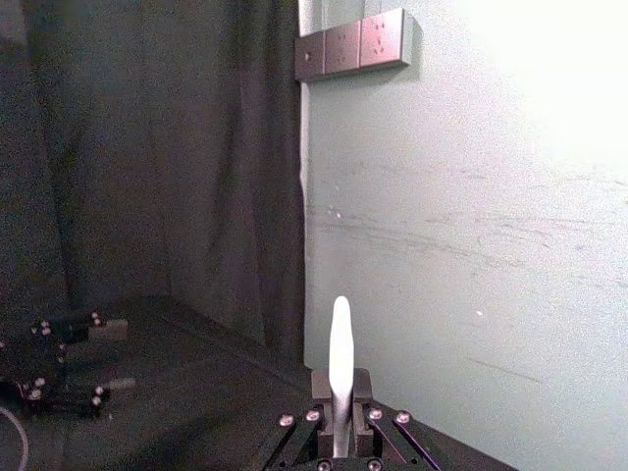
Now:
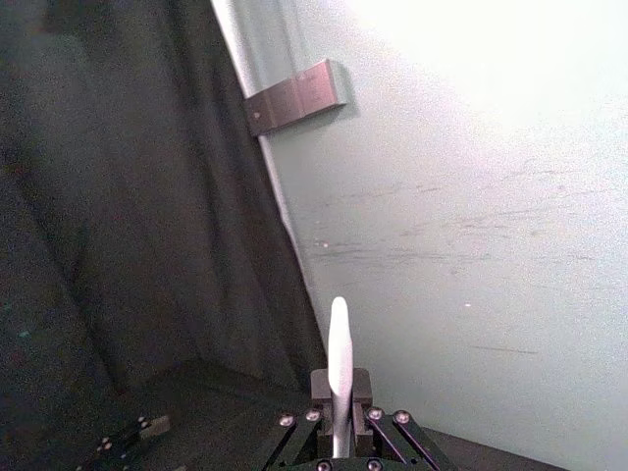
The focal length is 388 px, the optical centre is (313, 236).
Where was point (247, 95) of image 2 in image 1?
[303, 32]
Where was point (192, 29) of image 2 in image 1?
out of view
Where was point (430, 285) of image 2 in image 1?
[443, 282]
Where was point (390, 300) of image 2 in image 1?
[392, 290]
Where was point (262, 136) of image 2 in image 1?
[305, 83]
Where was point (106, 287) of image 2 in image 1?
[93, 186]
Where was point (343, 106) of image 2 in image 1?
[405, 66]
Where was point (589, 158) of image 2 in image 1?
out of view
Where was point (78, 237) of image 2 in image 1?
[79, 121]
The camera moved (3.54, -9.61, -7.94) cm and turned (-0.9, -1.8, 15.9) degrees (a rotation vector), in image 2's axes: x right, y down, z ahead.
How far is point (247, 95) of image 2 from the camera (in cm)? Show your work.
Match in image 1: (303, 32)
Lens distortion: small
Without the rotation = (303, 32) rotated by (0.9, 1.8, -15.9) degrees = (258, 34)
Disparity in y = 34 - 95 = -61 px
Pixels from centre = 34 - 236 = -202 px
Depth = (focal length * move down - pixels from centre * move ahead) / disparity = (388 * (-9.61) - (-202) * (-7.94)) / (-61) = (-3728.68 - 1603.88) / (-61) = -5332.56 / (-61) = 87.4 cm
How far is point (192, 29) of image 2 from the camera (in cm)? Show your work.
Match in image 1: out of view, so can't triangulate
Estimated depth ~ 84.2 cm
